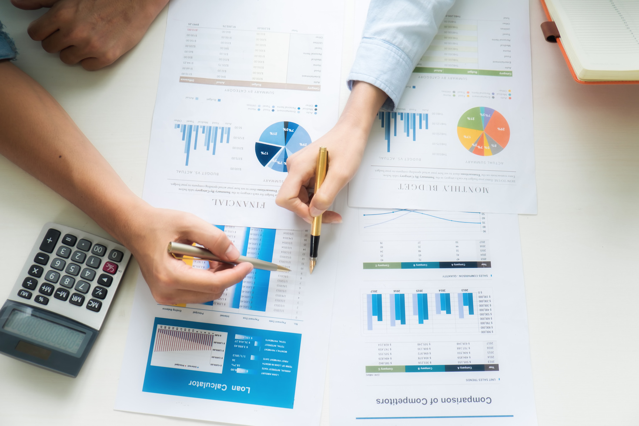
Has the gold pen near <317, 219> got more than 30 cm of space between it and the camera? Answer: yes
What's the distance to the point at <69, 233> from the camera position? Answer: approximately 48.1 cm
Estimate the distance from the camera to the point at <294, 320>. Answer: approximately 46.3 cm
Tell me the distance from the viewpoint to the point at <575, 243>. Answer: approximately 48.3 cm
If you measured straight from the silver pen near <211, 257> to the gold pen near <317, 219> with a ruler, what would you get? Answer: approximately 11.4 cm
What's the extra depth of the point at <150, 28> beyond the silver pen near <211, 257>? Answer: approximately 10.9 cm
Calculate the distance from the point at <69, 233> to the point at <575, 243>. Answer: approximately 55.3 cm
